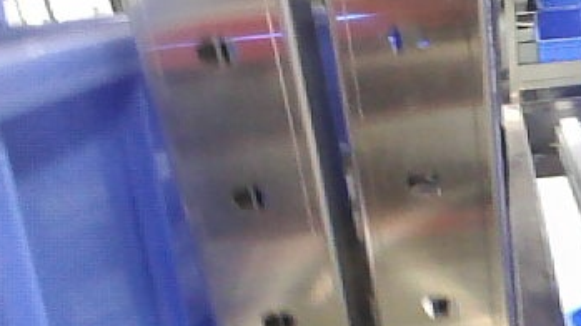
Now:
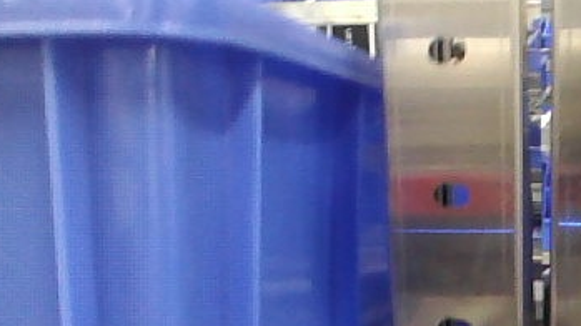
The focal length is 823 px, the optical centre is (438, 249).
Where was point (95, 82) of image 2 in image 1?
out of view
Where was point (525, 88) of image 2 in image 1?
[307, 80]
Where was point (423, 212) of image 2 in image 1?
[225, 217]
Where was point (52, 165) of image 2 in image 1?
out of view
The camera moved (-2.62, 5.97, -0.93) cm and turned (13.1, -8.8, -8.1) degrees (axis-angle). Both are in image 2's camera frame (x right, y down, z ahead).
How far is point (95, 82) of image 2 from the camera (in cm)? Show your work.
In image 1: out of view, so can't triangulate
Depth ≈ 22.5 cm
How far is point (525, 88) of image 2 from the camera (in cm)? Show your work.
In image 1: (307, 80)
Lens distortion: small
Corrected for the turn = (307, 80) rotated by (-13.1, 8.8, 8.1) degrees = (447, 264)
Parallax in y = 264 - 88 = 176 px
Pixels from centre = 264 - 249 = 15 px
Depth = (focal length · move down - pixels from centre · move ahead) / parallax = (823 · 5.97 - 15 · (-0.93)) / 176 = (4913.31 - (-13.95)) / 176 = 4927.26 / 176 = 28.0 cm
